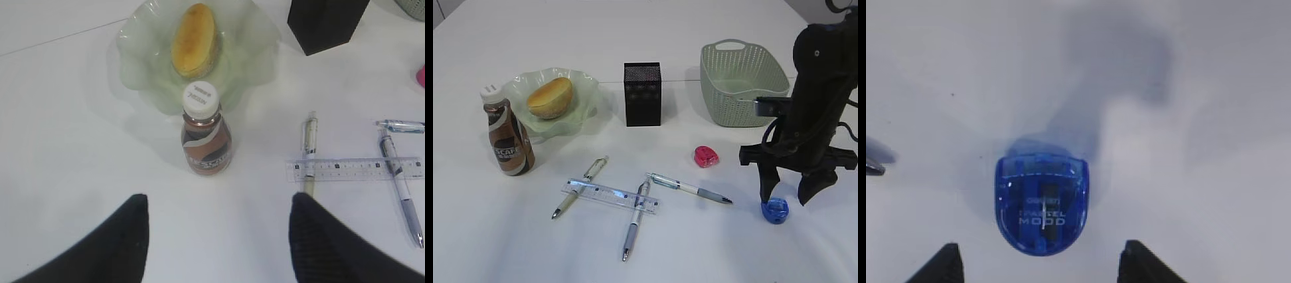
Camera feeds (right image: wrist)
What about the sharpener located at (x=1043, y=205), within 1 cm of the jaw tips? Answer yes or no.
No

